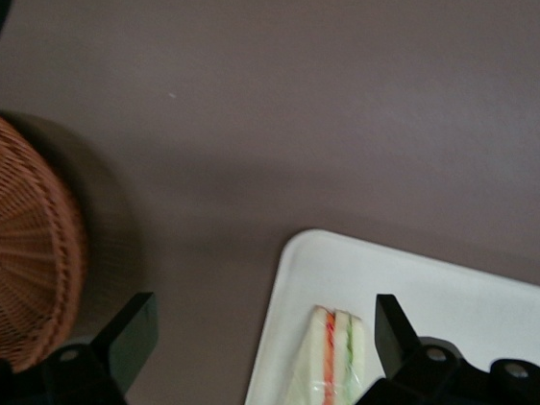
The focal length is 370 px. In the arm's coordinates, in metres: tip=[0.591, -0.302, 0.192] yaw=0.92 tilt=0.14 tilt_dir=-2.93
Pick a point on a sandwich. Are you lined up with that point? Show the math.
Sandwich: at (331, 359)
Where the gripper would land: (303, 220)
Gap right in the picture: about 0.024 m
Gap up in the picture: about -0.130 m
Picture right, in the arm's axes = (cos(yaw), sin(yaw)) = (cos(0.92), sin(0.92)) = (0.606, 0.796)
Picture up, in the arm's axes = (-sin(yaw), cos(yaw)) = (-0.796, 0.606)
Move = gap right * picture right + gap up * picture up = 0.024 * (0.606, 0.796) + (-0.130) * (-0.796, 0.606) = (0.118, -0.060) m
New position = tip + move = (0.591, -0.302) + (0.118, -0.060) = (0.709, -0.362) m
Distance to move = sqrt(0.118^2 + (-0.060)^2) = 0.132 m
Lined up (within 0.02 m)? 0.132 >= 0.02, so no
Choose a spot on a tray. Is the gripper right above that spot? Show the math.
Tray: at (486, 309)
Where the gripper would land: (303, 220)
Gap right in the picture: about 0.167 m
Gap up in the picture: about -0.082 m
Picture right, in the arm's axes = (cos(yaw), sin(yaw)) = (cos(0.92), sin(0.92)) = (0.606, 0.796)
Picture up, in the arm's axes = (-sin(yaw), cos(yaw)) = (-0.796, 0.606)
Move = gap right * picture right + gap up * picture up = 0.167 * (0.606, 0.796) + (-0.082) * (-0.796, 0.606) = (0.166, 0.083) m
New position = tip + move = (0.591, -0.302) + (0.166, 0.083) = (0.757, -0.219) m
Distance to move = sqrt(0.166^2 + 0.083^2) = 0.186 m
Lined up (within 0.02 m)? 0.186 >= 0.02, so no
